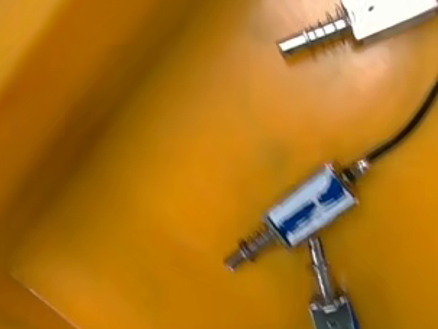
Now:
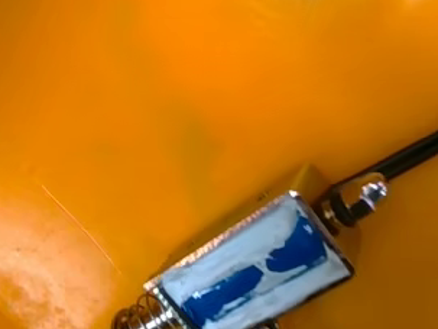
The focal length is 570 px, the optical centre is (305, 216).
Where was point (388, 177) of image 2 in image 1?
[369, 161]
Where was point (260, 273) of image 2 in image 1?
[315, 206]
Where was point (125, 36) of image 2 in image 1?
[242, 106]
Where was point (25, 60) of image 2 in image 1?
[193, 119]
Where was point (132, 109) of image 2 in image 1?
[245, 139]
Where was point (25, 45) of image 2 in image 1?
[193, 112]
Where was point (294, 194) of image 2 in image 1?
[329, 168]
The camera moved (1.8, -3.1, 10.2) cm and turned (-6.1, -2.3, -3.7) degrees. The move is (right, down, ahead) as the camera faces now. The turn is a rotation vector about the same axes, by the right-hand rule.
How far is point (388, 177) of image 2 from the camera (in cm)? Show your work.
In image 1: (369, 161)
Lens distortion: small
Without the rotation = (369, 161) rotated by (6.1, 2.3, 3.7) degrees = (399, 104)
Shift in y = 104 - 177 = -73 px
Pixels from centre = 104 - 216 = -112 px
Depth = (focal length * move down - pixels from centre * move ahead) / shift = (570 * (-3.1) - (-112) * 10.2) / (-73) = (-1767 - (-1142.4)) / (-73) = -624.6 / (-73) = 8.6 cm
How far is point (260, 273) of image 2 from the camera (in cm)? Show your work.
In image 1: (315, 206)
Lens distortion: small
Without the rotation = (315, 206) rotated by (6.1, 2.3, 3.7) degrees = (341, 146)
Shift in y = 146 - 273 = -127 px
Pixels from centre = 146 - 216 = -70 px
Depth = (focal length * move down - pixels from centre * move ahead) / shift = (570 * (-3.1) - (-70) * 10.2) / (-127) = (-1767 - (-714)) / (-127) = -1053 / (-127) = 8.3 cm
